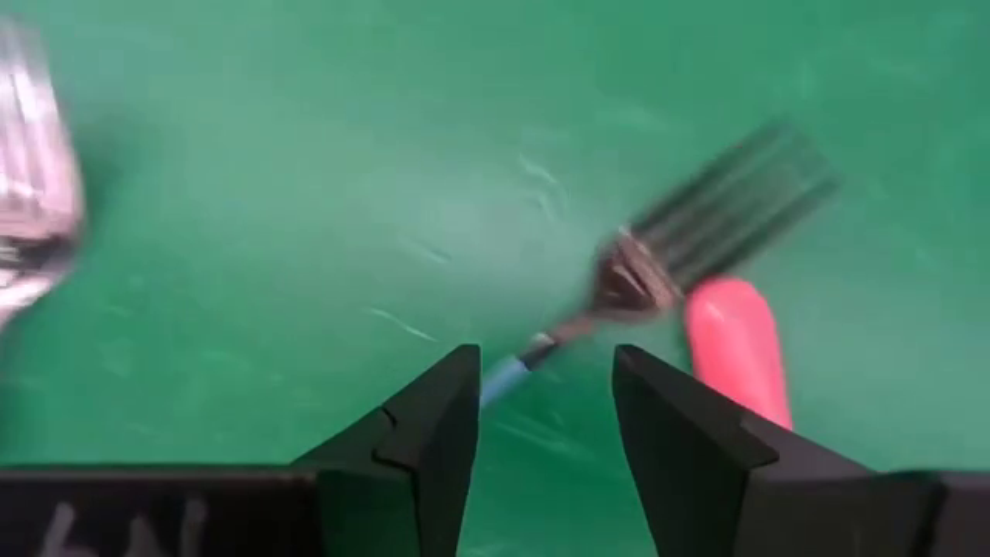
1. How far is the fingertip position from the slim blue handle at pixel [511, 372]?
The separation between the fingertips and the slim blue handle at pixel [511, 372] measures 1.7 cm.
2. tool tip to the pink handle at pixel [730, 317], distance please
From the fingertips, the distance to the pink handle at pixel [730, 317] comes to 4.4 cm.
